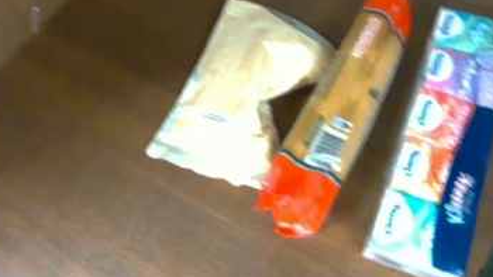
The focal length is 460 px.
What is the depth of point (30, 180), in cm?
49.5
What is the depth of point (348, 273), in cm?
40.6
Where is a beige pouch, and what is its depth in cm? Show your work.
Pixel: (268, 55)
Edge pixels: (200, 173), (286, 17)
Size in pixels = sqrt((286 - 200)^2 + (173 - 17)^2) = 178 px
Physical size: about 19.6 cm
Distance from the camera = focal length * physical size / size in pixels = 460 * 19.6 / 178 = 50.7 cm
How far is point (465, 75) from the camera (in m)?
0.431
